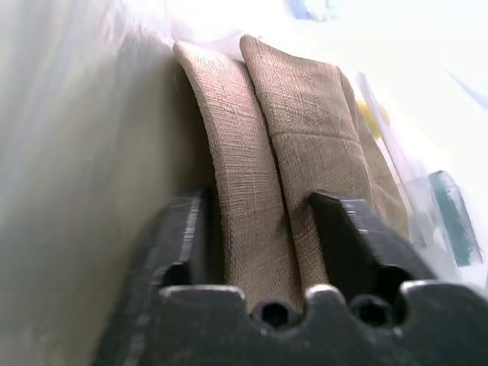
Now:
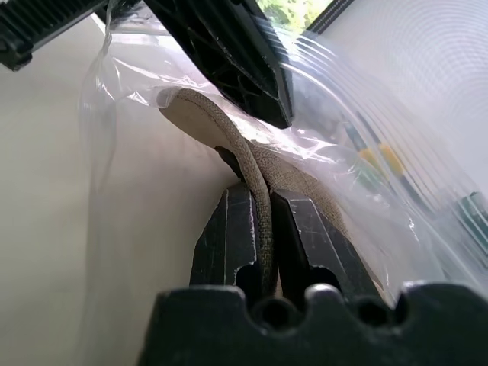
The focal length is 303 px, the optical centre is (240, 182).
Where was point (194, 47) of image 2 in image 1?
out of view
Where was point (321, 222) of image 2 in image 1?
on the gripper
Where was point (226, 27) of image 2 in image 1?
out of view
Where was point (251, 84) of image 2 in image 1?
out of view
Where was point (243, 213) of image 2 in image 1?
on the gripper
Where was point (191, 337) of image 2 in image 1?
on the gripper
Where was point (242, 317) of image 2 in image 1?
on the gripper
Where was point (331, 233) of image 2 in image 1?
on the gripper
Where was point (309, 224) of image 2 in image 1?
on the gripper
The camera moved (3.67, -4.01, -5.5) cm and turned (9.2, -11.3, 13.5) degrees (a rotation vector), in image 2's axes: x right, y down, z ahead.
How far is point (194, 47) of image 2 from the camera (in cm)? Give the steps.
Match in image 1: out of view, so can't triangulate
Depth ≈ 11.7 cm
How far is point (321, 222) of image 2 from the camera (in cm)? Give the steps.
Match in image 1: it moves with the camera, so can't triangulate
Depth ≈ 7.3 cm
